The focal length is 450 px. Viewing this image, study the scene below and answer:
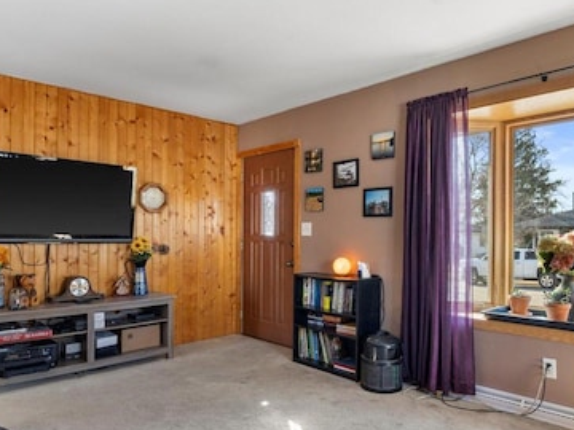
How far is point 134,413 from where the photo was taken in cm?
288

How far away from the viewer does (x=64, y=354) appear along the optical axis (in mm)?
3839

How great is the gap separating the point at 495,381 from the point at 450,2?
244cm

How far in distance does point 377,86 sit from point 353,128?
1.31ft

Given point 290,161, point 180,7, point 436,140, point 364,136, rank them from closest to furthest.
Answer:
point 180,7
point 436,140
point 364,136
point 290,161

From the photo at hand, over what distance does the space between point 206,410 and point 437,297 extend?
1.77m

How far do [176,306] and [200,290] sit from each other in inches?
12.3

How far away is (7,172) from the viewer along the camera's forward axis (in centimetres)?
369

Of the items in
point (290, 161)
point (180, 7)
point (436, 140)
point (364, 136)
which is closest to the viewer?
point (180, 7)

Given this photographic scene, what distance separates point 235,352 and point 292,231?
4.36 feet

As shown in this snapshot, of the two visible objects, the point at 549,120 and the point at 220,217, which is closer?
the point at 549,120

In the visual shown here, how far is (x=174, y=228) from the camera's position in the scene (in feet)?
15.7

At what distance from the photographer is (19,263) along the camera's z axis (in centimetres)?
385

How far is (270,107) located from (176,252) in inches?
71.0

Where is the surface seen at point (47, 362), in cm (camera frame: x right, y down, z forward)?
(-182, 114, 349)

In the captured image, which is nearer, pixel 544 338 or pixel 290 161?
pixel 544 338

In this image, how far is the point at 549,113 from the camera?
310cm

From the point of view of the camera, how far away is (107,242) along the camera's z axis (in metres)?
4.26

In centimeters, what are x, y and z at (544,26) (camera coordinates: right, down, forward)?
(159, -116, 273)

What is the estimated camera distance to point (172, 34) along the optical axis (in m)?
3.05

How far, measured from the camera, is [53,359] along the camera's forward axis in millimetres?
3542

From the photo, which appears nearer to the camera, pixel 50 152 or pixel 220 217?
pixel 50 152

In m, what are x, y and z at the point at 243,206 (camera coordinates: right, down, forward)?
(-0.49, -0.09, 5.27)
